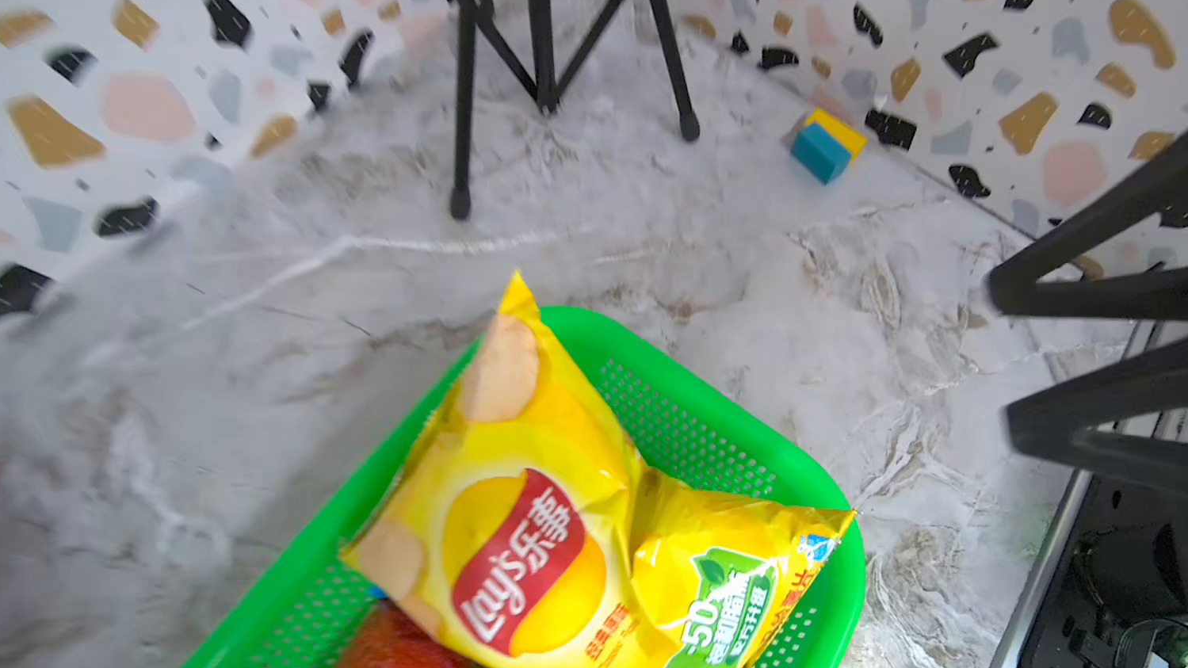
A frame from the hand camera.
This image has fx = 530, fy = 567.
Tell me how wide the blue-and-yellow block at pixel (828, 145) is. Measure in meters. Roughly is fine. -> 0.06
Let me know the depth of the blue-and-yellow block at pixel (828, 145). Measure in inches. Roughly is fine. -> 20
